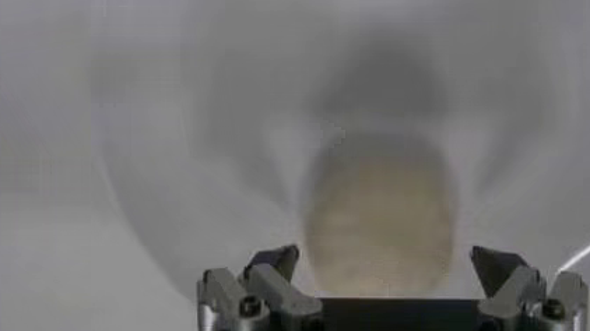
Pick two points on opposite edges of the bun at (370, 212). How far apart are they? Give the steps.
Real size ≈ 8.4 cm
Endpoints: (306, 212), (453, 212)
Size in the image = 453 − 306 = 147 px
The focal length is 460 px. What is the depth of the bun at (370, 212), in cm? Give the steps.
Depth = focal length × real size ÷ size in the image = 460 × 8.4 ÷ 147 = 26.3 cm
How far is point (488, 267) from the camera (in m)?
0.20
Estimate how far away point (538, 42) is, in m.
0.27
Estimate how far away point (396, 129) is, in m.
0.26
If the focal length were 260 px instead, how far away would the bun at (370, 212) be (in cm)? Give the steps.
Depth = focal length × real size ÷ size in the image = 260 × 8.4 ÷ 147 = 14.9 cm
